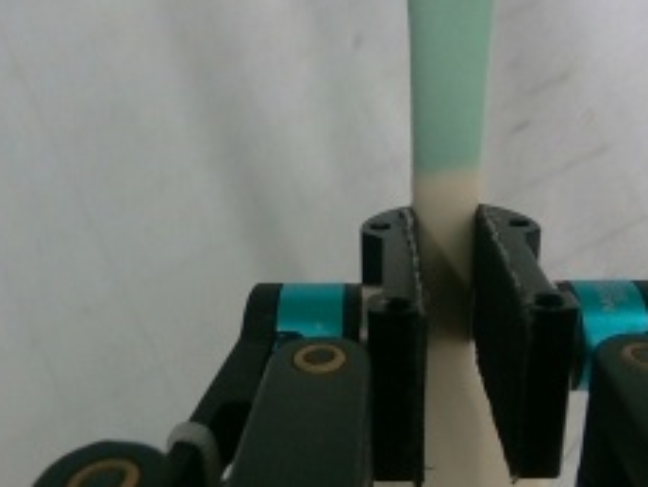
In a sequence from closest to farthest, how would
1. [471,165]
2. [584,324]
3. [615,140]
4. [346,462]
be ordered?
[346,462] < [584,324] < [471,165] < [615,140]

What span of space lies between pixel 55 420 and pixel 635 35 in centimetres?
16.6

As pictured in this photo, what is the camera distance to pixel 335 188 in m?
0.148

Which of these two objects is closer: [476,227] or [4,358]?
[476,227]

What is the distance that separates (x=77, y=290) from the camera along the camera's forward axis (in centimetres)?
15.3

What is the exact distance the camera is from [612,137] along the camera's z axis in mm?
141

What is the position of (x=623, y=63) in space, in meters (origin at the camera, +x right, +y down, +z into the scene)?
(0.072, -0.043, 0.141)

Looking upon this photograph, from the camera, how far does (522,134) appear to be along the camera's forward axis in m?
0.143

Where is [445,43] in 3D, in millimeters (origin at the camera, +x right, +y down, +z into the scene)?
(18, -29, 88)

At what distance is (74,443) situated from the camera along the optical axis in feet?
0.494

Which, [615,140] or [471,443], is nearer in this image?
[471,443]

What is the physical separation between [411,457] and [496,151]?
0.295 ft

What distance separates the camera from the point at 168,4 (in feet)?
0.505

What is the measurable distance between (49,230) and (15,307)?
0.065 ft

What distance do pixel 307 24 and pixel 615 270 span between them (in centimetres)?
9.5

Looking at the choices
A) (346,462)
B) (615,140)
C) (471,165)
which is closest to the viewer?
(346,462)

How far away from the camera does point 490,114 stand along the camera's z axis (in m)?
0.144

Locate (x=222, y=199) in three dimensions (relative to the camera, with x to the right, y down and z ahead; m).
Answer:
(-0.024, -0.011, 0.151)

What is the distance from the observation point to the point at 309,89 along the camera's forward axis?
0.149 m

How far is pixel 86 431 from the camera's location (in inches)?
5.92

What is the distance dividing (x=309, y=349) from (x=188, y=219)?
0.291 ft

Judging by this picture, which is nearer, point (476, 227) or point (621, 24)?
point (476, 227)

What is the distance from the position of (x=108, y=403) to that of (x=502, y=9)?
133mm
